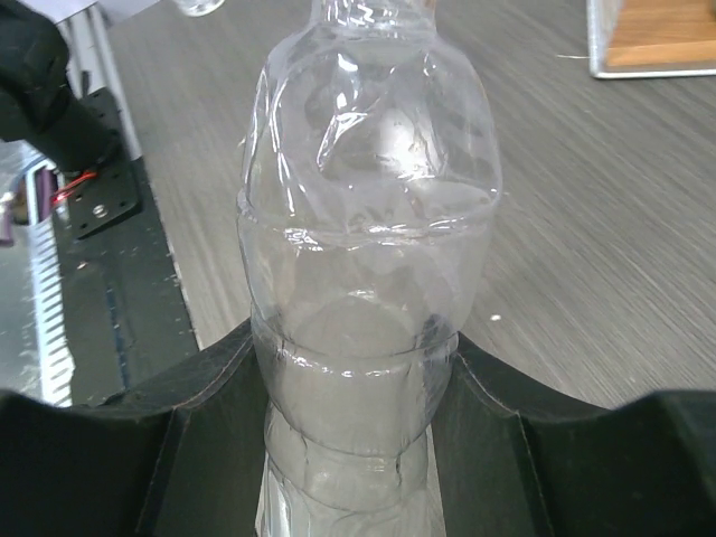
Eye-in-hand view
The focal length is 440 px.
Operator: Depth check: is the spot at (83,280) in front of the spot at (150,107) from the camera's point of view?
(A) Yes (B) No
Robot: (A) Yes
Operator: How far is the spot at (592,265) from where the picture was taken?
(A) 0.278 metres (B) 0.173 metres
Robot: (A) 0.278 metres
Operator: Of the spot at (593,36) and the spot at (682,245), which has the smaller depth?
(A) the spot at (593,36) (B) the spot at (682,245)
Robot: (B) the spot at (682,245)
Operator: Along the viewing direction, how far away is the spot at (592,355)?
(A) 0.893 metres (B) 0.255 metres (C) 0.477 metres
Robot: (B) 0.255 metres
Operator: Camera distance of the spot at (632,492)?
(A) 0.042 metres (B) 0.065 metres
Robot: (A) 0.042 metres
